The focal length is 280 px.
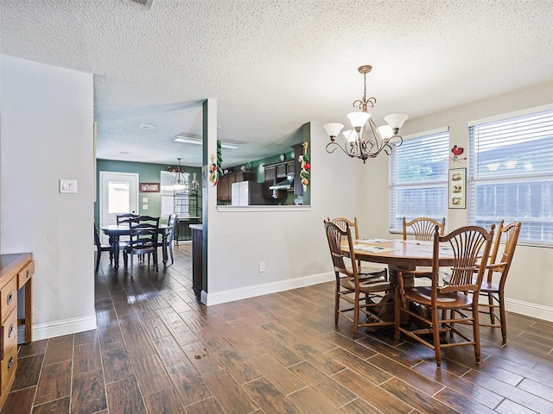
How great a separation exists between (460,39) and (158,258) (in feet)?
20.5

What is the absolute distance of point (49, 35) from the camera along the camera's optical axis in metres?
2.02

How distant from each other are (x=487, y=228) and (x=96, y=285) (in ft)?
16.7

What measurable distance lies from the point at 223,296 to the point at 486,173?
11.2 ft

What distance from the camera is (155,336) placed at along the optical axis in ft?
7.91

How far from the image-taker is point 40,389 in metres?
1.70

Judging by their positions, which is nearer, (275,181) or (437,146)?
(437,146)

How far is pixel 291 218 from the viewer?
12.8 feet

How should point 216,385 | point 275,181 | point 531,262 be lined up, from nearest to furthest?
point 216,385
point 531,262
point 275,181

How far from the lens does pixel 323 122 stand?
4.17m

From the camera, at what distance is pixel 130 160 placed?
7.56 m

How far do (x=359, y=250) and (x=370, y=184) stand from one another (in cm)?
240

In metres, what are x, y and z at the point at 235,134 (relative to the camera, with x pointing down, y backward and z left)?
(-1.27, -4.90, 0.71)

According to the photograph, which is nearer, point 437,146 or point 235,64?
point 235,64

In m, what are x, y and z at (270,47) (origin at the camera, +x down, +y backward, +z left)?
(-1.25, -2.21, 0.04)

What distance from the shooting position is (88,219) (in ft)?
8.46

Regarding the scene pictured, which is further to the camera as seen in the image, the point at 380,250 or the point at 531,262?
the point at 531,262

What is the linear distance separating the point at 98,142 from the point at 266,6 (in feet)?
15.8

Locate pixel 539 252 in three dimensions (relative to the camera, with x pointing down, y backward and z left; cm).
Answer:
(46, -289, -269)

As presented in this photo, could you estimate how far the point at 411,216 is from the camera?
13.4 feet

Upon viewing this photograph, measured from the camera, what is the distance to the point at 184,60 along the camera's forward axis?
241cm

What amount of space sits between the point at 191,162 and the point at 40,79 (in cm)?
544

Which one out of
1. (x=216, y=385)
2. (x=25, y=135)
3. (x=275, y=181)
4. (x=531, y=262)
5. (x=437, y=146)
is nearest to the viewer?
(x=216, y=385)
